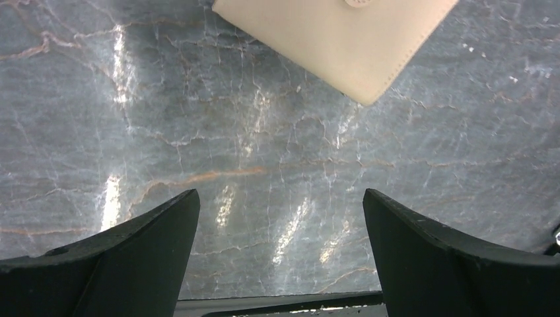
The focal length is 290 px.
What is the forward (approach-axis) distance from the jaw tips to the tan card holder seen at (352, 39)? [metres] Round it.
It's 0.06 metres.
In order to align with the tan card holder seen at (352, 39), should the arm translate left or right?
right
